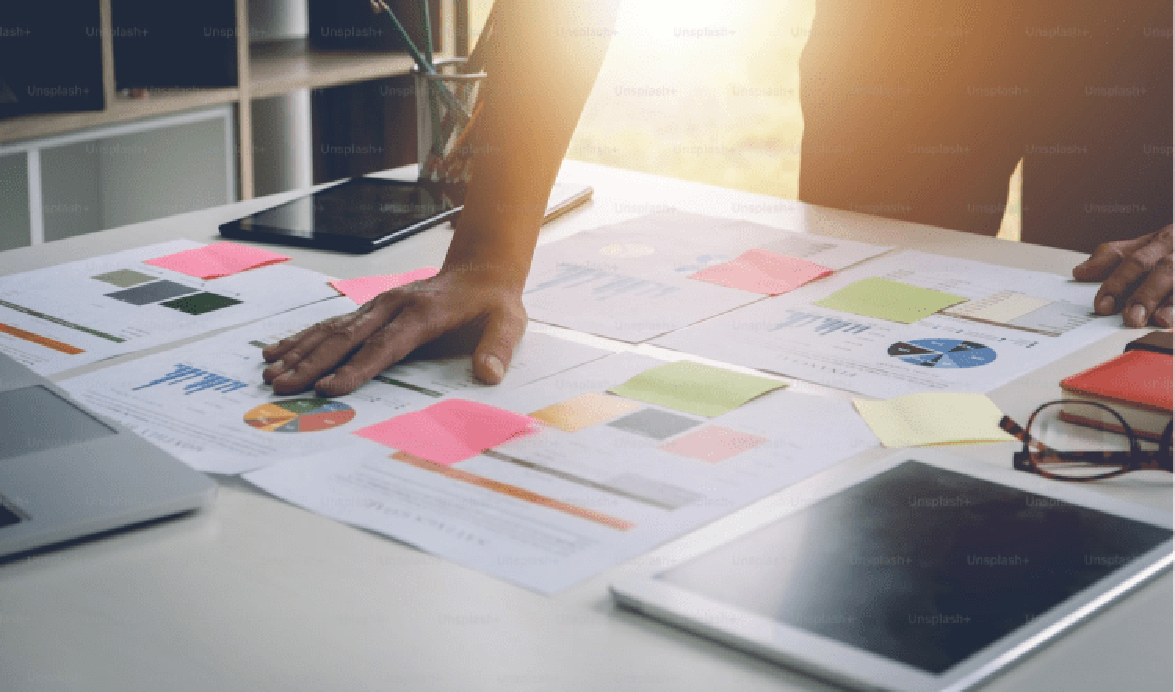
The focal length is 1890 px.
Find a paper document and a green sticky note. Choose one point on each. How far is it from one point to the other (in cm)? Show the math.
Paper document: at (578, 476), depth ≈ 95.5 cm
Green sticky note: at (696, 389), depth ≈ 107.3 cm
Gap across the image ≈ 7.8 cm
Depth gap = 107.3 − 95.5 = 11.8 cm
Straight-line distance = √(gap across the image² + depth gap²) = √(7.8² + 11.8²) = 14.1 cm
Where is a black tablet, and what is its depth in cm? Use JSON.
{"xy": [368, 213], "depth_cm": 143.1}
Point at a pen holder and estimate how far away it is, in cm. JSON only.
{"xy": [445, 121], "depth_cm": 148.4}
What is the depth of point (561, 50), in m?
1.319
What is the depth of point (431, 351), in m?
1.150
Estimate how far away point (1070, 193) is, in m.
1.683
